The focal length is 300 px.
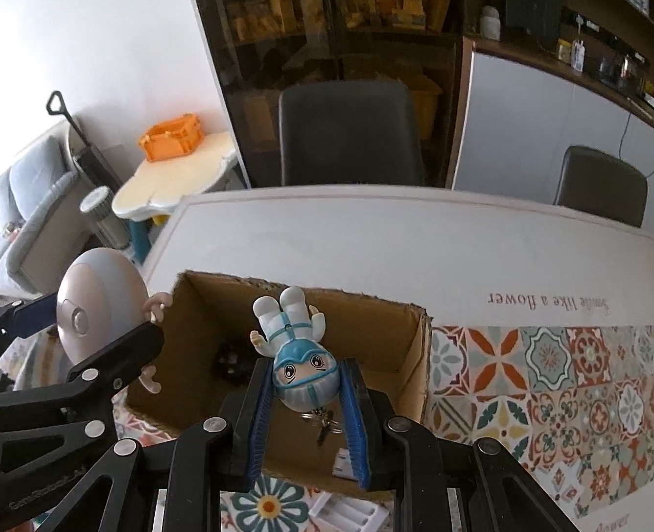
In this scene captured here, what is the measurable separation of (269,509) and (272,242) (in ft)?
1.311

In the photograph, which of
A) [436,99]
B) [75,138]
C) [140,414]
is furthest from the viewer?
[75,138]

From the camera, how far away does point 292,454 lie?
0.285m

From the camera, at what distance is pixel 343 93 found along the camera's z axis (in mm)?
725

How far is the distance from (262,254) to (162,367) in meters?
0.272

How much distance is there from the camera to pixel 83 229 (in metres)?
1.481

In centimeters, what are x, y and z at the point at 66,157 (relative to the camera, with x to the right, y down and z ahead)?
(-159.8, -73.1, 127.3)

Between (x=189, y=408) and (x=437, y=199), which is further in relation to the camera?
(x=437, y=199)

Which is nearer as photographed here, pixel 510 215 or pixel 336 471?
pixel 336 471

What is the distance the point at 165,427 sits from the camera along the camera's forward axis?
0.184 m

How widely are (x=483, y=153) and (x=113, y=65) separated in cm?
178.4

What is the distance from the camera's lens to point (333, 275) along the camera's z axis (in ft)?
1.468

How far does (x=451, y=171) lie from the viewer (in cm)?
105.2

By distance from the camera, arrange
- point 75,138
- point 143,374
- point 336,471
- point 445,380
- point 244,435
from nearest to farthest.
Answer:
point 244,435 → point 143,374 → point 336,471 → point 445,380 → point 75,138

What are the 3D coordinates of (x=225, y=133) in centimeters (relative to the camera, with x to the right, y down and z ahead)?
(-50.2, -69.1, 138.0)

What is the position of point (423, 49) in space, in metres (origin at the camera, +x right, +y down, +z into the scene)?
(0.358, -0.781, 0.840)

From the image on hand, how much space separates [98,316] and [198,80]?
150.4cm

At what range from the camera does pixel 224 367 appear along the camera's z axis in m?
0.326

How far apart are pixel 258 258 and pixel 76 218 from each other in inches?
68.15

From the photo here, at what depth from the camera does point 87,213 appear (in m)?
1.107

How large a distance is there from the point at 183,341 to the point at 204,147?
4.255 feet

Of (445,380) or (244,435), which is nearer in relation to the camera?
(244,435)

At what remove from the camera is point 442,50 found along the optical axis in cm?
82.3
